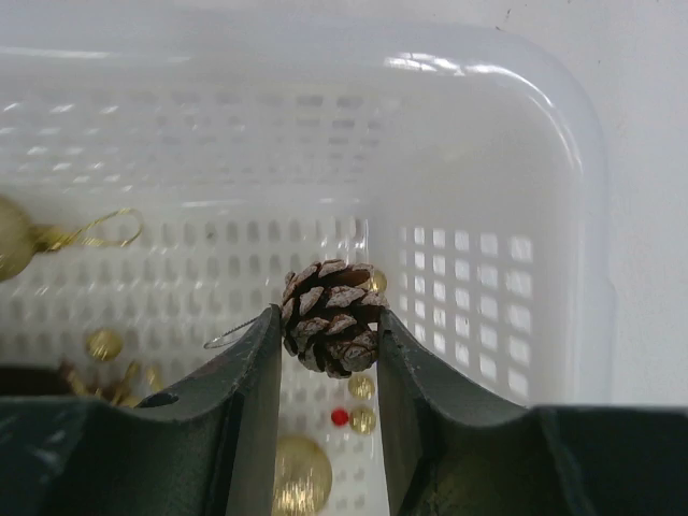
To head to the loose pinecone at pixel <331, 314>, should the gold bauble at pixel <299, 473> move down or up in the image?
Up
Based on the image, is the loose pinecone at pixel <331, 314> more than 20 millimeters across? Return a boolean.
True
